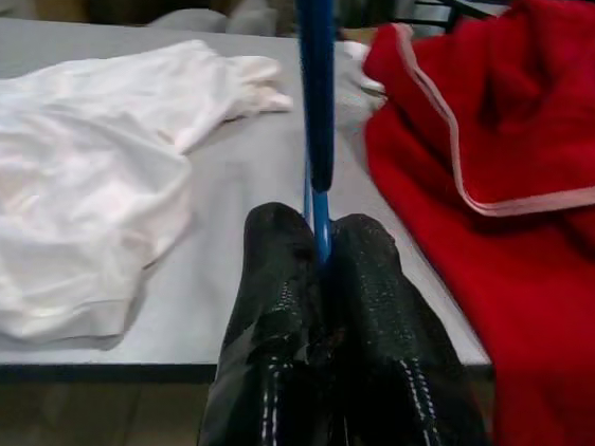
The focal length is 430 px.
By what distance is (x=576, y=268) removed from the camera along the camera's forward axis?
28.1 cm

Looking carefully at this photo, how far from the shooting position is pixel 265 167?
14.82 inches

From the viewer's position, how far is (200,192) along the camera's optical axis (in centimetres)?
33.2

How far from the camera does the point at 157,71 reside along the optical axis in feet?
1.662

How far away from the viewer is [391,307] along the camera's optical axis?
6.3 centimetres

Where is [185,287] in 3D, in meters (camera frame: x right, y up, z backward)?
(-0.065, -0.038, -0.249)

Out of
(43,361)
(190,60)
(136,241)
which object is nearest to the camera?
(43,361)

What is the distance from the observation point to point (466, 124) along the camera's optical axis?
1.132 feet

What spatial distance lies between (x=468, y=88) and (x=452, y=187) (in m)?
0.090

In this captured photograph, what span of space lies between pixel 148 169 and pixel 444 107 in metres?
0.224

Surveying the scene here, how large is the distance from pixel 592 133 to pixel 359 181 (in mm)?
171

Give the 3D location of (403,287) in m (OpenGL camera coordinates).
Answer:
(0.017, -0.010, -0.069)

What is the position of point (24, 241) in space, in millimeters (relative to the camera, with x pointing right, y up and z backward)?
(-154, -11, -239)

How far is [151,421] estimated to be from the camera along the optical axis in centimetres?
84.3

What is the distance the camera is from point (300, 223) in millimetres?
89

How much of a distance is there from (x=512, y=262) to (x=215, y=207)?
21.2 centimetres

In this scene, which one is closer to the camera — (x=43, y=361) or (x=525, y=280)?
(x=43, y=361)

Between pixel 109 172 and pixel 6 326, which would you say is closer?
pixel 6 326

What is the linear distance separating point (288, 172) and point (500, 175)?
168 mm

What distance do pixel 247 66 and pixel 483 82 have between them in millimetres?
266

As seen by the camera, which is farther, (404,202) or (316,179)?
(404,202)

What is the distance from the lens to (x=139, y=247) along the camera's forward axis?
0.837 ft

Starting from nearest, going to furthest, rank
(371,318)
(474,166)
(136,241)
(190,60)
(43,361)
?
(371,318) → (43,361) → (136,241) → (474,166) → (190,60)
